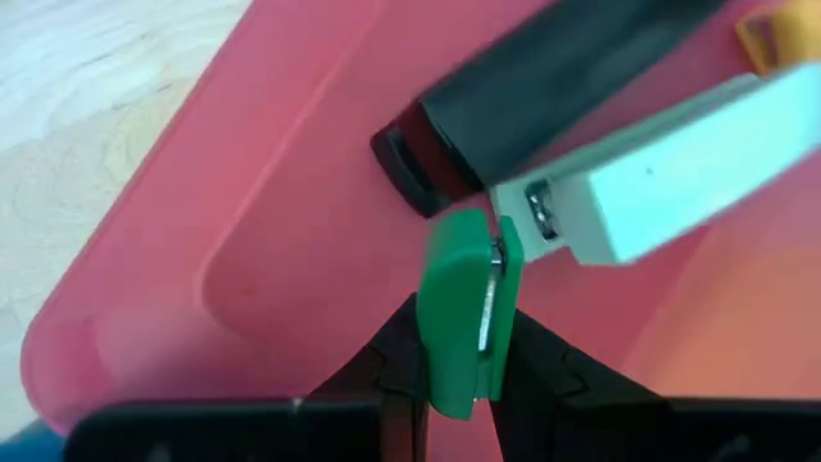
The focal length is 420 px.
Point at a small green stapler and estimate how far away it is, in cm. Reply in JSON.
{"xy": [458, 302], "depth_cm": 7.3}
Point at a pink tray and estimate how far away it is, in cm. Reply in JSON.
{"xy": [268, 244], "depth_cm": 15.3}
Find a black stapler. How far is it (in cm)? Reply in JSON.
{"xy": [539, 104], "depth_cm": 10.7}
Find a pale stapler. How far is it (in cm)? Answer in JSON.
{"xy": [667, 173], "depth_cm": 11.3}
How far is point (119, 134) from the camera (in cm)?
14.3
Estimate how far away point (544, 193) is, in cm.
15.2
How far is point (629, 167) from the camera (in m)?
0.11
